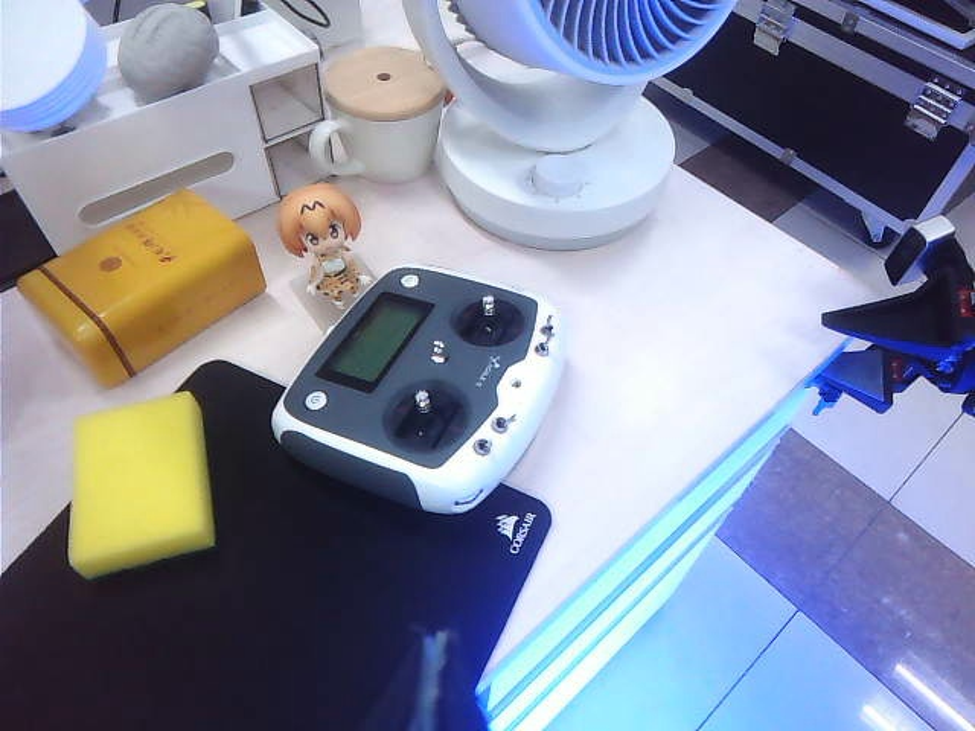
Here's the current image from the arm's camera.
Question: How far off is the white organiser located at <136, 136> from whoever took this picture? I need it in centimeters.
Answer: 48.8 cm.

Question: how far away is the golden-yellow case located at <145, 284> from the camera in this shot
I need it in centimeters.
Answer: 46.4 cm.

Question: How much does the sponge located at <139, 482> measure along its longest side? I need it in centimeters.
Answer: 10.2 cm.

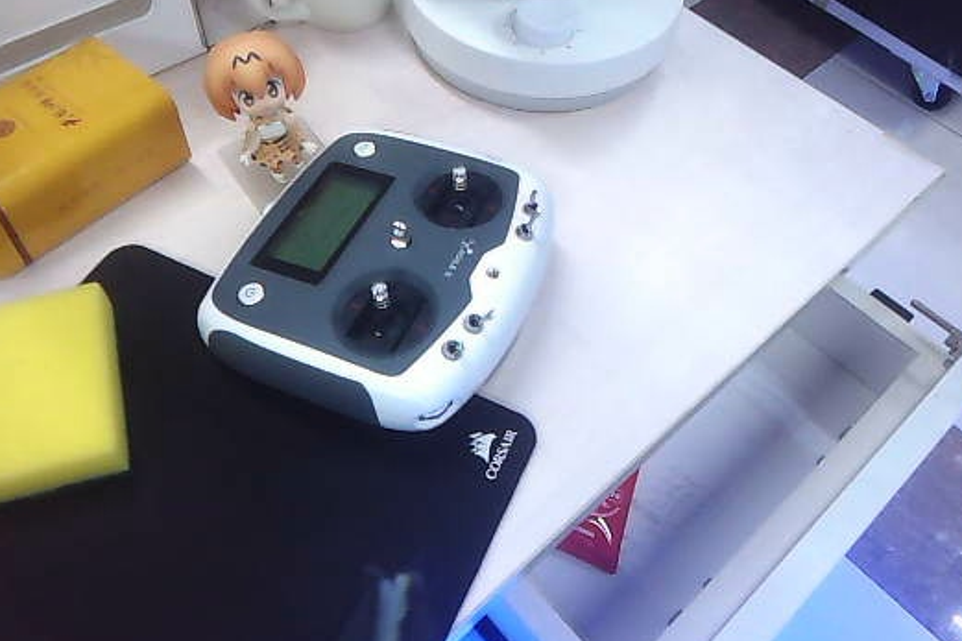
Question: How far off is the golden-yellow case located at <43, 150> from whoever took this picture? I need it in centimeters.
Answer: 46.5 cm.

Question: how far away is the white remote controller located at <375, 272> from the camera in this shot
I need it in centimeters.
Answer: 43.4 cm.

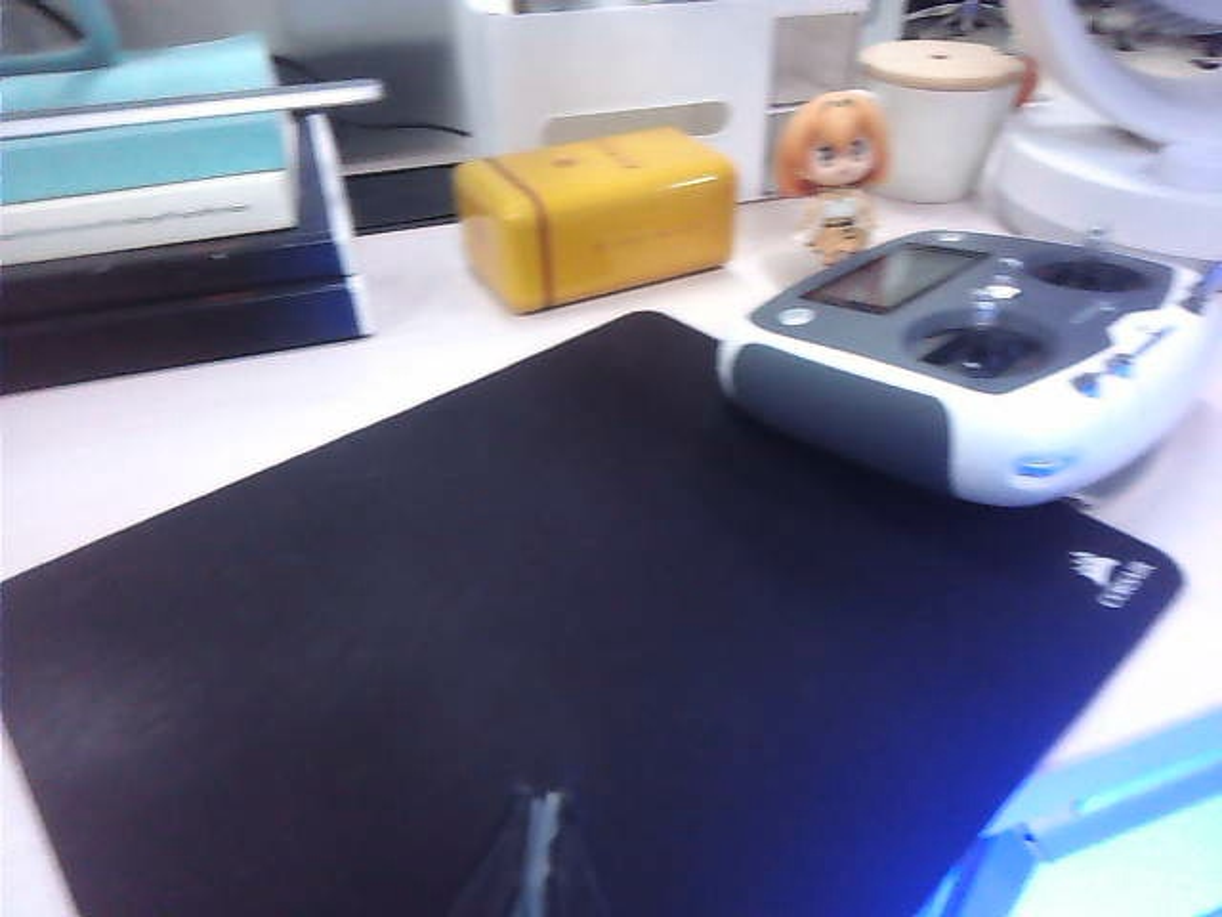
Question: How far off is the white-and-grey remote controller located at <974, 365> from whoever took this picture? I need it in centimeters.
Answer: 30.3 cm.

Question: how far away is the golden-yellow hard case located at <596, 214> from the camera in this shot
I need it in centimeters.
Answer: 44.1 cm.

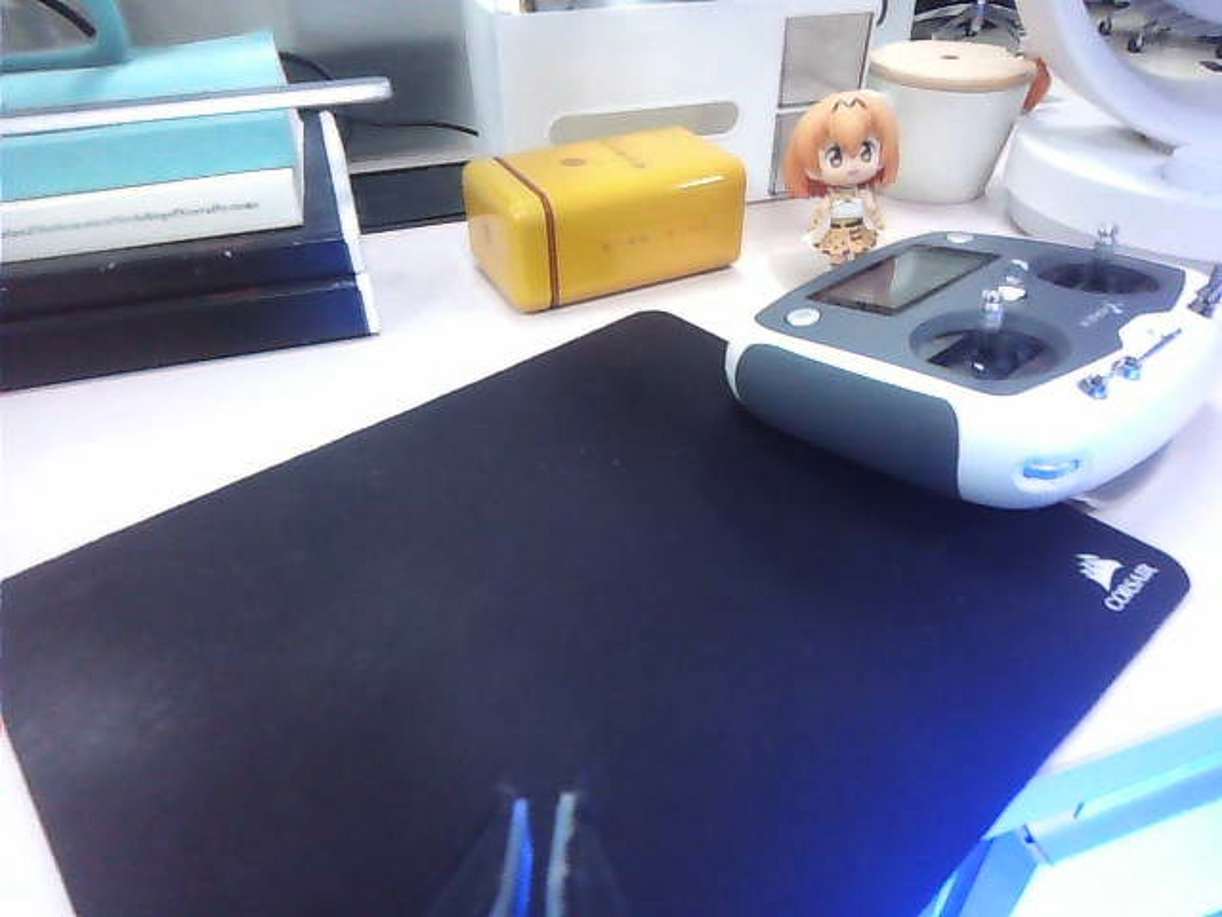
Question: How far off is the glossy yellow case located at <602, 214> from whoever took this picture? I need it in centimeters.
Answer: 44.0 cm.

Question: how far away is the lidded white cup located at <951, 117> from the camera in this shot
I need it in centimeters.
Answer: 53.4 cm.

